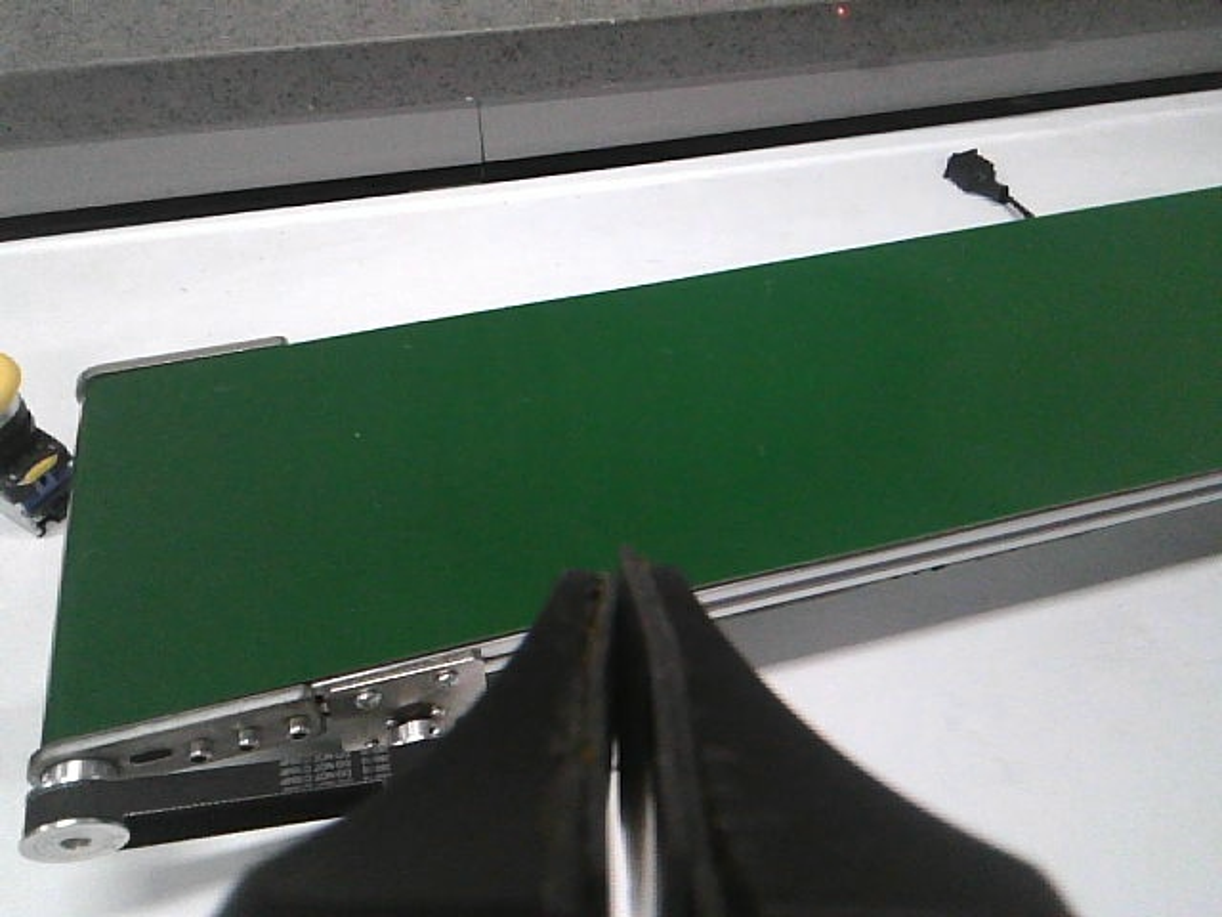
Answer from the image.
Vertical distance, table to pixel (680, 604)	24.7 centimetres
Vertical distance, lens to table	34.1 centimetres
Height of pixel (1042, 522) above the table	6.2 centimetres
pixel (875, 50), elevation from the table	6.0 centimetres
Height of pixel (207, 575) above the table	6.7 centimetres
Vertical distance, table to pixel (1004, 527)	6.4 centimetres
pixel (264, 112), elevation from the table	6.1 centimetres
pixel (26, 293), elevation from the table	0.0 centimetres
